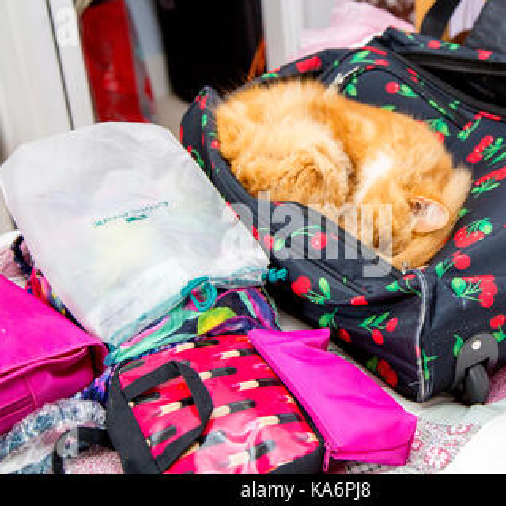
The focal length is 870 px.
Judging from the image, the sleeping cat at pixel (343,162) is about 349 mm long.
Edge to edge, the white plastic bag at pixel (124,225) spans 257 mm.
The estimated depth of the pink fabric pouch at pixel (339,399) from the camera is 910 mm.
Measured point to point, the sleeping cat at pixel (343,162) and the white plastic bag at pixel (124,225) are 315 mm apart.
